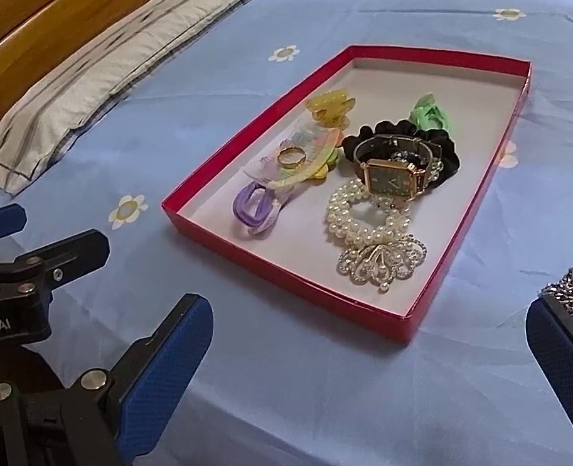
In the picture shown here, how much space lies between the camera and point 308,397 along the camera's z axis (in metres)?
0.189

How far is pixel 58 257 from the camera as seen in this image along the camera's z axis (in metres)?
0.150

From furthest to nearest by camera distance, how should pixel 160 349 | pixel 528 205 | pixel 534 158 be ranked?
1. pixel 534 158
2. pixel 528 205
3. pixel 160 349

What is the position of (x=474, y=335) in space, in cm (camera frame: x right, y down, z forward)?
(9.4, 5.6, 17.9)

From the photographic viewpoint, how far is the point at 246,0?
2.455 feet

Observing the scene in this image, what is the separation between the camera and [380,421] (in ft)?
0.550

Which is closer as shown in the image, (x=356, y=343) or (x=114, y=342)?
(x=356, y=343)

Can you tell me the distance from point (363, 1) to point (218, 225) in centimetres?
48.0

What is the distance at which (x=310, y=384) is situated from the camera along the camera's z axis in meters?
0.193

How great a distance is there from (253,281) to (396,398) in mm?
118

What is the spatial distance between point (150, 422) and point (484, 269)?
19.2 centimetres

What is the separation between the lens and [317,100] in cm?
33.0

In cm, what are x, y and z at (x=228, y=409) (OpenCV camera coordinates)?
(-3.6, 9.7, 19.8)

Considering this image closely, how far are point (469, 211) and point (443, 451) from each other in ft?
0.430

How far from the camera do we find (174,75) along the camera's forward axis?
1.878 ft

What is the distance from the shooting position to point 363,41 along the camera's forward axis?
0.449 meters

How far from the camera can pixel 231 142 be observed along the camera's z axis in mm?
329

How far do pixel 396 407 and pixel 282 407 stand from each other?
5.8 centimetres

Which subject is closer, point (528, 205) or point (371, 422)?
point (371, 422)

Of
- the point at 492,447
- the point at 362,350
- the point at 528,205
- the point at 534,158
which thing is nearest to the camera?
the point at 492,447

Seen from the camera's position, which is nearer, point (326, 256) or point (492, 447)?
point (492, 447)

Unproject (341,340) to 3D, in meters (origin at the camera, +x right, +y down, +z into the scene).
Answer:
(0.028, 0.059, 0.204)

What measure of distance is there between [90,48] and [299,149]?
0.742 metres
